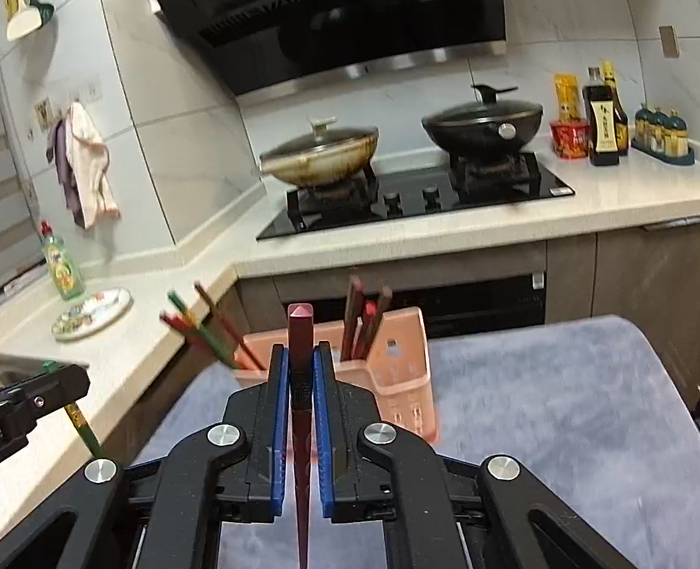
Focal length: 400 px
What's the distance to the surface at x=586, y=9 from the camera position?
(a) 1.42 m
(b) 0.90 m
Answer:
b
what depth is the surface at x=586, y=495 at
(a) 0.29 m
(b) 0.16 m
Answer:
a
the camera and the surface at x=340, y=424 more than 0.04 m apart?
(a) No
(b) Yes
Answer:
b
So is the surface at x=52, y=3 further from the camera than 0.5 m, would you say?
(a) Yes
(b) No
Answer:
a
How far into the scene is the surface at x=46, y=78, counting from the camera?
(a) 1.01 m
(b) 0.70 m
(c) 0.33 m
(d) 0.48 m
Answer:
b
